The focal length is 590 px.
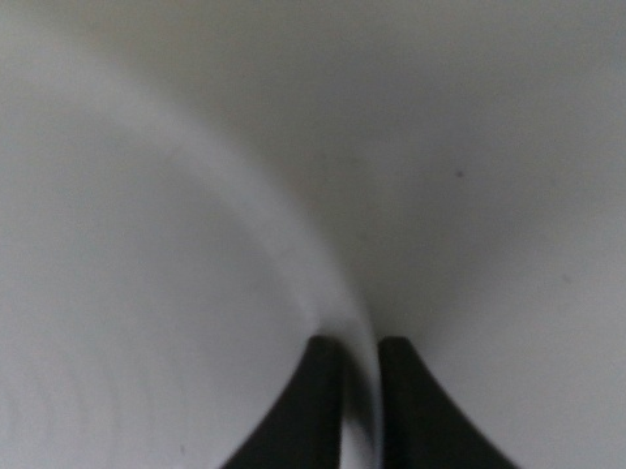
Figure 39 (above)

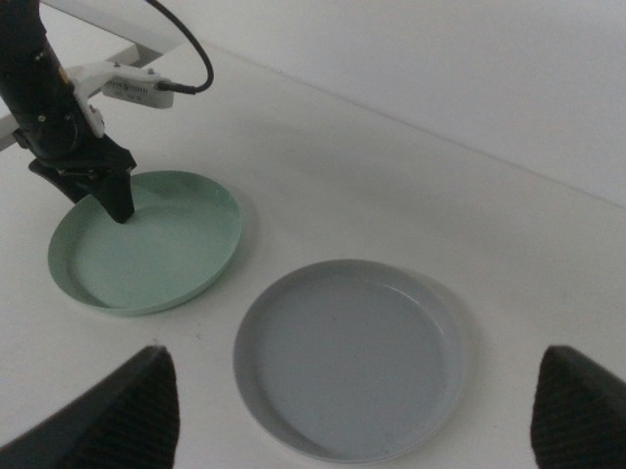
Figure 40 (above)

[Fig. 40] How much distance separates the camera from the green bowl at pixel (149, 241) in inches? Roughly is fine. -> 23 inches.
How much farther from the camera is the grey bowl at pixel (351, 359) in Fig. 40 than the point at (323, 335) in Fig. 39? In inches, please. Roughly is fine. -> 14 inches.
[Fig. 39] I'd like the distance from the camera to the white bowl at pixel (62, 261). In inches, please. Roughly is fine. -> 5 inches.
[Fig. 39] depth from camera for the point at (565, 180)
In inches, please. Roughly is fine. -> 5 inches.
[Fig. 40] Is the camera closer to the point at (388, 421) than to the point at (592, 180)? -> Yes.
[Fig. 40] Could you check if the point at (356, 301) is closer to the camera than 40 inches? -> Yes.
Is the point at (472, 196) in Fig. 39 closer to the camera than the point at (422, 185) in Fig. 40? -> Yes.
